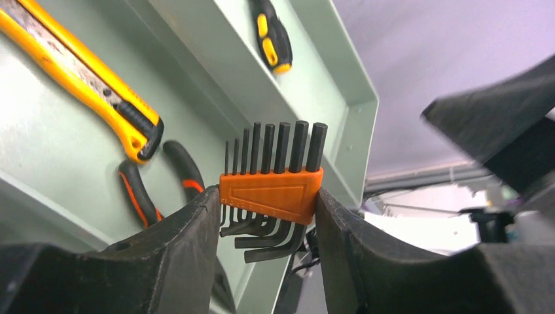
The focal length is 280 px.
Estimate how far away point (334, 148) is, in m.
0.33
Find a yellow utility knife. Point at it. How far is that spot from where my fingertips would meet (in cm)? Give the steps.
Where the fingertips would meet: at (267, 193), depth ≈ 14.9 cm
Yellow utility knife: at (84, 85), depth ≈ 18.3 cm
Ahead = object depth − fingertip depth = 18.3 − 14.9 = 3.4 cm
Right of the fingertips ≈ -12.0 cm
Down from the fingertips ≈ -6.6 cm
Distance = √(ahead² + right² + down²) = √(3.4² + (-12.0)² + (-6.6)²) = 14.1 cm
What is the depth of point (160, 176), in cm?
22.3
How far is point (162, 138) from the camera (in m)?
0.23
